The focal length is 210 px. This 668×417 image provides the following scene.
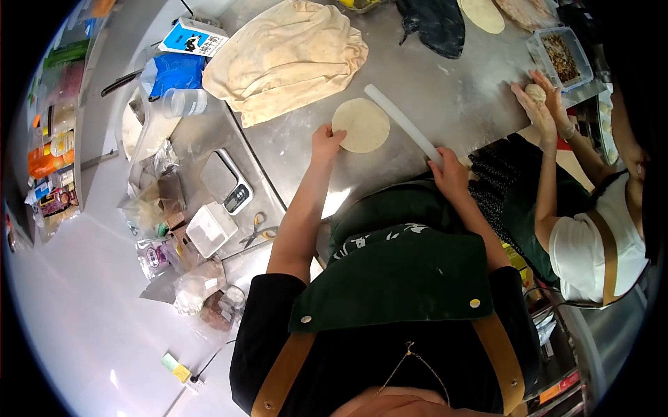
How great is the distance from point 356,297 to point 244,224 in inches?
23.26

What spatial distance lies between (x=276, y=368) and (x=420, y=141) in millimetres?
484

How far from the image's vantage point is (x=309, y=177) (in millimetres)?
418

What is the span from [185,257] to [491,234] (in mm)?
1018

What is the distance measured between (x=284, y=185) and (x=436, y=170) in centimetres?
40.8

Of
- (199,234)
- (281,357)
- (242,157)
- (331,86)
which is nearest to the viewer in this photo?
(281,357)

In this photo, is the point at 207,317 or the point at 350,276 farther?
the point at 207,317

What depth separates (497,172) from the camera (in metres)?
0.694

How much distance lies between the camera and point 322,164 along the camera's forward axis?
0.426 metres

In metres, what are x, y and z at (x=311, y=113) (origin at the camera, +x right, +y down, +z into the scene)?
(-0.053, -0.248, 0.505)

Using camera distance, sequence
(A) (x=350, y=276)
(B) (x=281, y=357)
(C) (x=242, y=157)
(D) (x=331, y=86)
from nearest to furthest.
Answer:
(B) (x=281, y=357), (A) (x=350, y=276), (D) (x=331, y=86), (C) (x=242, y=157)

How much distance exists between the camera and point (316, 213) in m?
0.420

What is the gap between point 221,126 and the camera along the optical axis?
1.876 feet

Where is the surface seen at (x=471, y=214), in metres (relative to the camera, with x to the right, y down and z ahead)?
(0.285, 0.007, 0.370)

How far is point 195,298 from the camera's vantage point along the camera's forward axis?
0.753 m

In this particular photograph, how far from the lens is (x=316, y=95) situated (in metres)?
0.477

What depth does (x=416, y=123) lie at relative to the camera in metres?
0.449

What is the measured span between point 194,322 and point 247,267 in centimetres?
40.1

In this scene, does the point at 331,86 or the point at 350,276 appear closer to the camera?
the point at 350,276

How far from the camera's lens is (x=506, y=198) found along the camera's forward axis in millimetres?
619

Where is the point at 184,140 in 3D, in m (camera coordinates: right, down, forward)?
(-0.558, -0.266, 0.639)

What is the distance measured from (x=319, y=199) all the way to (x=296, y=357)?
0.297m
